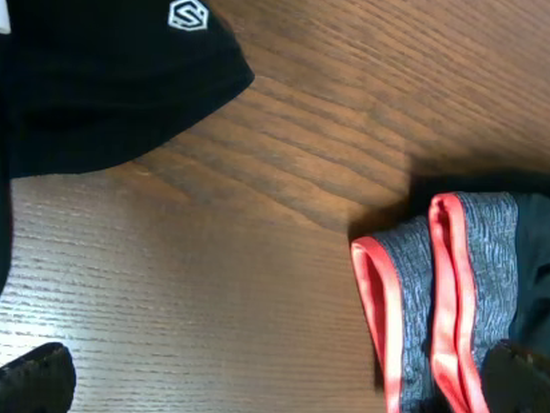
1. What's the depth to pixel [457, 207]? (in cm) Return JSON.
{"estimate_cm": 23.2}
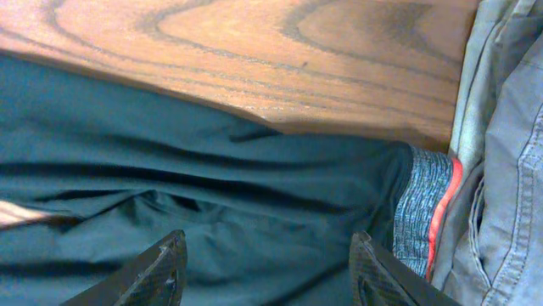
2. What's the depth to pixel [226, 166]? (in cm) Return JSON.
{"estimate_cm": 24.7}
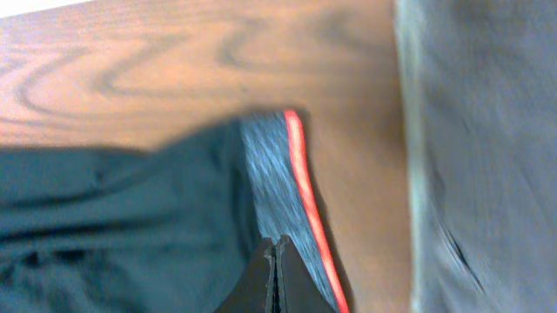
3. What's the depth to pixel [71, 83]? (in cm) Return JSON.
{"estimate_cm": 29.3}
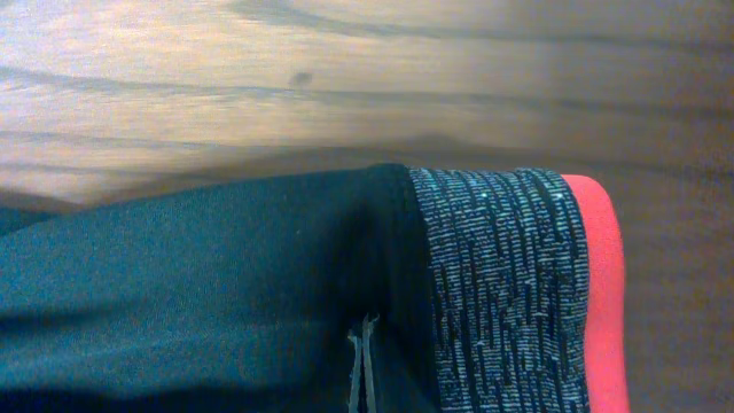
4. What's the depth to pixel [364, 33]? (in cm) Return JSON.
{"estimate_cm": 11.5}
